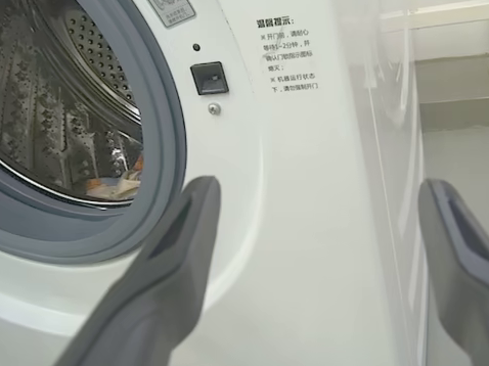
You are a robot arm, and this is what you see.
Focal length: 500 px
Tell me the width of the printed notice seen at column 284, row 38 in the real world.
3.1 centimetres.
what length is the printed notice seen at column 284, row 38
4.6 centimetres.
